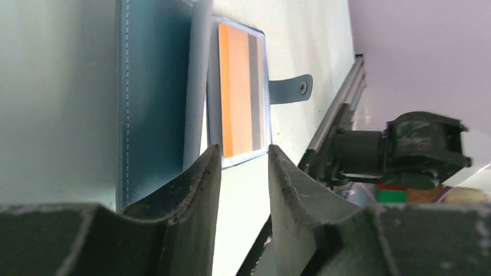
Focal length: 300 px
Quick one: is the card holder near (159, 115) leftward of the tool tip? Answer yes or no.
yes
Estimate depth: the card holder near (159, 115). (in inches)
5.8 inches
